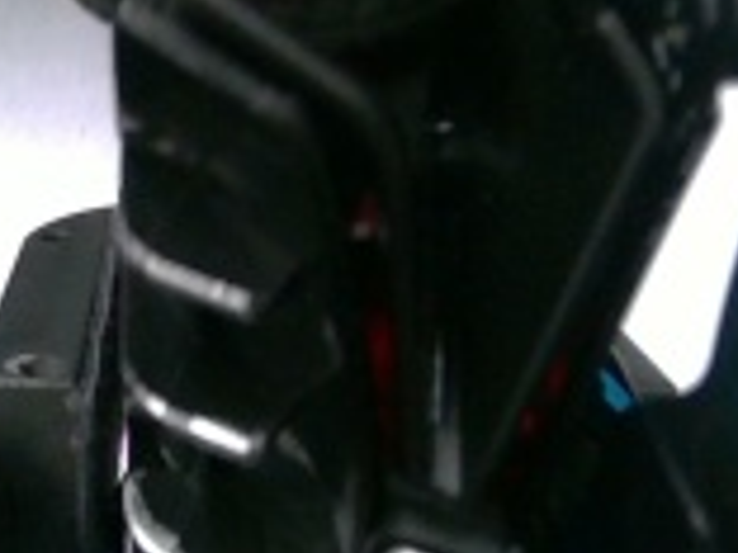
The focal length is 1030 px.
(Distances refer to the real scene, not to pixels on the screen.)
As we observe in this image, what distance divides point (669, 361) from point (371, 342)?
7.4 cm

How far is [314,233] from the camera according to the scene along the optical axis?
60 mm

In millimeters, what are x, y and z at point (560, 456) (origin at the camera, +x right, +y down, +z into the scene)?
(12, 11, 69)

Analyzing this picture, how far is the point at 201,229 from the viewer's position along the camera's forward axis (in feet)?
0.205

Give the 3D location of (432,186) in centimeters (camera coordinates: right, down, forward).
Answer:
(0.4, -0.6, 6.4)

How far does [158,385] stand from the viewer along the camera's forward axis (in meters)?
0.069

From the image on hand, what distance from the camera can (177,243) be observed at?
0.208 ft

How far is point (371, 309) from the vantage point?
64mm

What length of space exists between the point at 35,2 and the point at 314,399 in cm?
12.8

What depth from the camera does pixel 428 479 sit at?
0.228ft

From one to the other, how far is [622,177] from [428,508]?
2.6 cm

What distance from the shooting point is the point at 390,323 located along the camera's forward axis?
65 millimetres

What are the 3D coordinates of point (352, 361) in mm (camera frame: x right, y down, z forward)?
(-1, 5, 65)

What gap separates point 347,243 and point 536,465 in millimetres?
19

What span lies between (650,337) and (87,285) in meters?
0.075

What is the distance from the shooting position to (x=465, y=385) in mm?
67

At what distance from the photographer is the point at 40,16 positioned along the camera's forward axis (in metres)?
0.167
